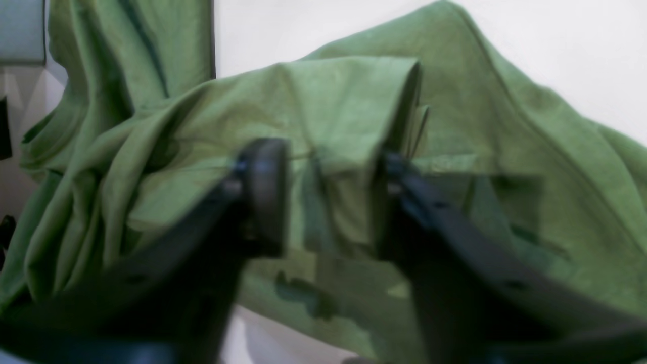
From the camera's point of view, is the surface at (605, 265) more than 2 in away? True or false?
True.
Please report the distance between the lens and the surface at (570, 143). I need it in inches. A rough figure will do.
4 in.
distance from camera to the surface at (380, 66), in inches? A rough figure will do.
5 in.
